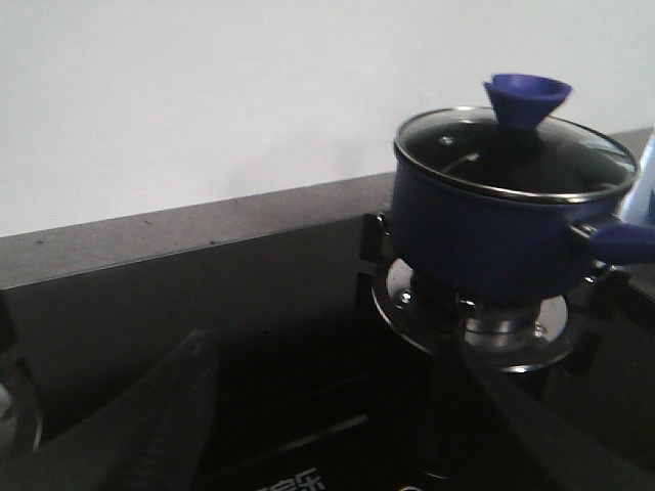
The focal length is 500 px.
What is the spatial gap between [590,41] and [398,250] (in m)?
0.528

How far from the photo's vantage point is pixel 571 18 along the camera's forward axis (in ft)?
2.245

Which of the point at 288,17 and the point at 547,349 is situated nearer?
the point at 547,349

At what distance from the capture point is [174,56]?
49.4 cm

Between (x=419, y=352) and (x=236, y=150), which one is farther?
(x=236, y=150)

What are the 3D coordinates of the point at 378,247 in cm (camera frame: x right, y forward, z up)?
(4.6, 46.7, -2.0)

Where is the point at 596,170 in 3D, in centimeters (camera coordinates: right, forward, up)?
(17.7, 33.6, 3.6)

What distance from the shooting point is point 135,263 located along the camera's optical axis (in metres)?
0.475

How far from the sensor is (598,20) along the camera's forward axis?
2.314ft

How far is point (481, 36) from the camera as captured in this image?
63.7cm

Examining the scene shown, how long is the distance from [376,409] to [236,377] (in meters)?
0.102

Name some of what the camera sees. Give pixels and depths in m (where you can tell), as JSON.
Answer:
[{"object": "pot", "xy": [491, 226], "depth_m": 0.326}, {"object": "blue side handle", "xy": [624, 242], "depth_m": 0.288}, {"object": "glass lid", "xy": [512, 153]}, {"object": "blue knob", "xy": [527, 99], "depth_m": 0.325}]

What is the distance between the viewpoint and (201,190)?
578mm

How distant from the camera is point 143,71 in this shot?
0.488m

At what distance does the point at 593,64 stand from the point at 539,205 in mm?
554

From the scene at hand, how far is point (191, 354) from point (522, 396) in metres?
0.059

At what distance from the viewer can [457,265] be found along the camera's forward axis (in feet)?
1.153

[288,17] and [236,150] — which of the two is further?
[236,150]
